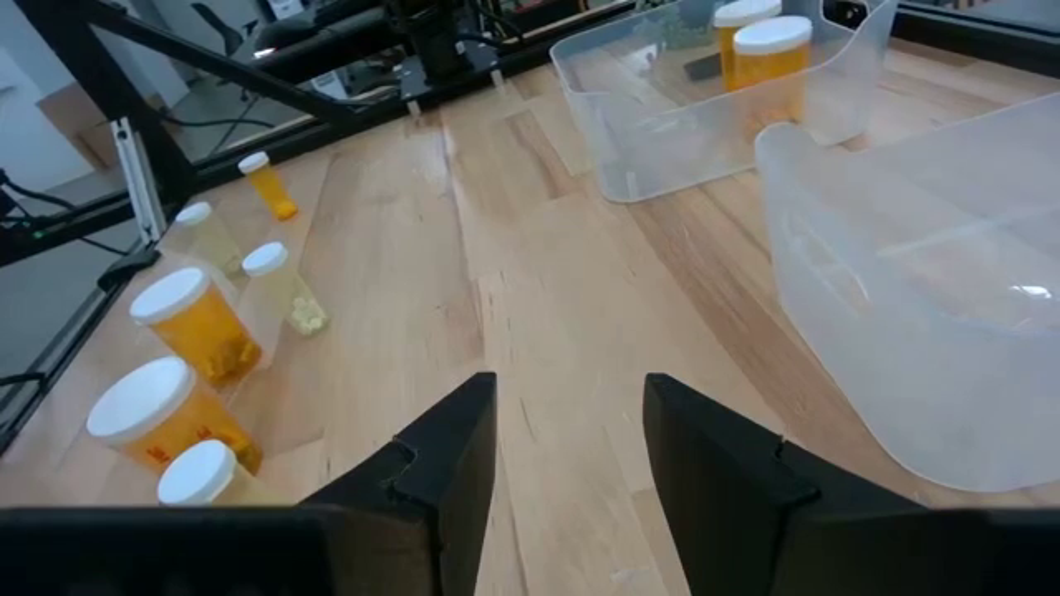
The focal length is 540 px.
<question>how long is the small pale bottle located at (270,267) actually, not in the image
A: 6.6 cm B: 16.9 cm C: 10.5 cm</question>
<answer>A</answer>
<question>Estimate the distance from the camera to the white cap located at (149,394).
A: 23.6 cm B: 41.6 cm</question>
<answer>A</answer>
